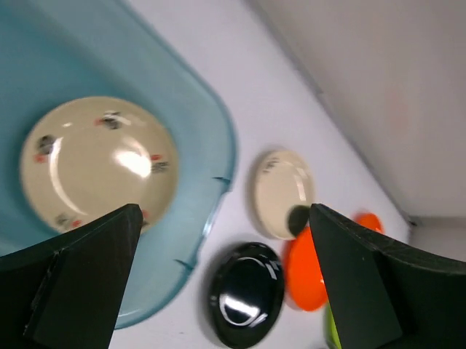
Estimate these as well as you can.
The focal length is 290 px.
**Question:** Is the cream plate near (99, 154) neither left of the centre nor in the exact middle of the photo?
A) no
B) yes
**Answer:** A

**Question:** Suppose the planner flips the frame vertically. Which side, right or left, holds the cream plate near (99, 154)?
A) right
B) left
**Answer:** B

**Question:** To put the orange plate near (304, 280) dead centre, is aiming the camera a bit more to the left the correct fix?
A) yes
B) no
**Answer:** B

